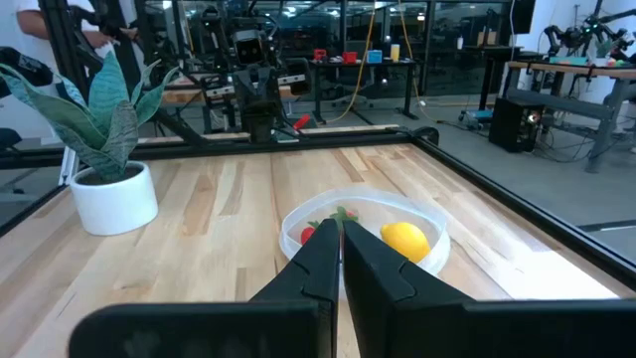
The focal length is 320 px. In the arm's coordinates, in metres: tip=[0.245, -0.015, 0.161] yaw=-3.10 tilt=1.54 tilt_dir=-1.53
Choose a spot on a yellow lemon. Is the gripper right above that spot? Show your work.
Yellow lemon: at (402, 235)
Spot straight below the gripper: below the image
Gap right in the image ≈ 0.082 m
Gap up in the image ≈ 0.212 m
Image right, in the arm's axes = (cos(yaw), sin(yaw)) = (cos(-3.10), sin(-3.10)) = (-0.999, -0.042)
Image up, in the arm's axes = (-sin(yaw), cos(yaw)) = (0.042, -0.999)
Move = gap right · image right + gap up · image up = 0.082 · (-0.999, -0.042) + 0.212 · (0.042, -0.999) = (-0.073, -0.215) m
New position = tip + move = (0.245, -0.015) + (-0.073, -0.215) = (0.172, -0.230) m
Length of the move = √((-0.073)² + (-0.215)²) = 0.227 m
Lined up (within 0.02 m)? 0.227 ≥ 0.02, so no
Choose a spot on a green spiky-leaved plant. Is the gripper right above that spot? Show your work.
Green spiky-leaved plant: at (95, 125)
Spot straight below the gripper: below the image
Gap right in the image ≈ -0.301 m
Gap up in the image ≈ 0.320 m
Image right, in the arm's axes = (cos(yaw), sin(yaw)) = (cos(-3.10), sin(-3.10)) = (-0.999, -0.042)
Image up, in the arm's axes = (-sin(yaw), cos(yaw)) = (0.042, -0.999)
Move = gap right · image right + gap up · image up = -0.301 · (-0.999, -0.042) + 0.320 · (0.042, -0.999) = (0.314, -0.307) m
New position = tip + move = (0.245, -0.015) + (0.314, -0.307) = (0.559, -0.322) m
Length of the move = √(0.314² + (-0.307)²) = 0.439 m
Lined up (within 0.02 m)? 0.439 ≥ 0.02, so no
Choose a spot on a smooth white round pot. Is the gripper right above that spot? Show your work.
Smooth white round pot: at (115, 205)
Spot straight below the gripper: below the image
Gap right in the image ≈ -0.279 m
Gap up in the image ≈ 0.286 m
Image right, in the arm's axes = (cos(yaw), sin(yaw)) = (cos(-3.10), sin(-3.10)) = (-0.999, -0.042)
Image up, in the arm's axes = (-sin(yaw), cos(yaw)) = (0.042, -0.999)
Move = gap right · image right + gap up · image up = -0.279 · (-0.999, -0.042) + 0.286 · (0.042, -0.999) = (0.291, -0.274) m
New position = tip + move = (0.245, -0.015) + (0.291, -0.274) = (0.536, -0.289) m
Length of the move = √(0.291² + (-0.274)²) = 0.400 m
Lined up (within 0.02 m)? 0.400 ≥ 0.02, so no
